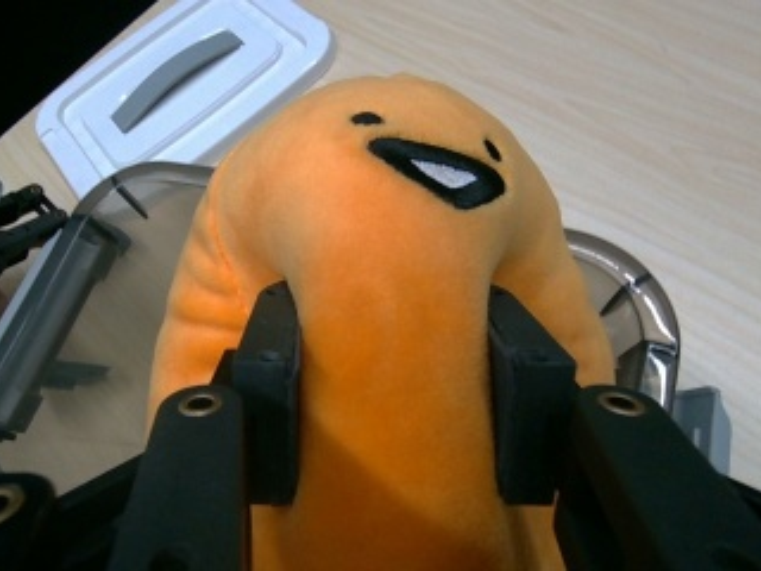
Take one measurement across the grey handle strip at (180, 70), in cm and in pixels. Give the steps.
Actual size ≈ 11.9 cm
Edge pixels: (115, 120), (229, 33)
Size in the image = sqrt((229 - 115)^2 + (120 - 33)^2) = 143 px
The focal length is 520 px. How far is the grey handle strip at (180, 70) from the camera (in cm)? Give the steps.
Distance = focal length * actual size / size in the image = 520 * 11.9 / 143 = 43.3 cm
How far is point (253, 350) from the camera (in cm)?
7.6
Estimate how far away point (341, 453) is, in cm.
7.9
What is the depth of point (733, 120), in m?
0.319
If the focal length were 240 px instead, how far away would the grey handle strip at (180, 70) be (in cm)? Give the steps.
Distance = focal length * actual size / size in the image = 240 * 11.9 / 143 = 20.0 cm
